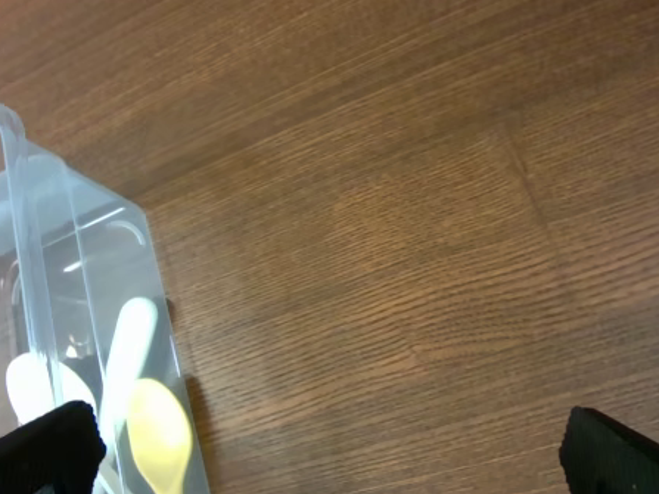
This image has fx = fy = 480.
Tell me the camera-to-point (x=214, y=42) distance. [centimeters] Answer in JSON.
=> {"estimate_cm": 30.1}
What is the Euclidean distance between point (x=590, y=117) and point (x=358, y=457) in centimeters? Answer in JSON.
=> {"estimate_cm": 19.3}
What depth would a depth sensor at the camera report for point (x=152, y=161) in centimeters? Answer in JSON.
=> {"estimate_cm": 29.2}
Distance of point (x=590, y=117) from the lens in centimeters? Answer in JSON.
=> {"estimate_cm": 22.5}
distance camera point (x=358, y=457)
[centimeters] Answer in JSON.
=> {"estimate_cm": 21.8}
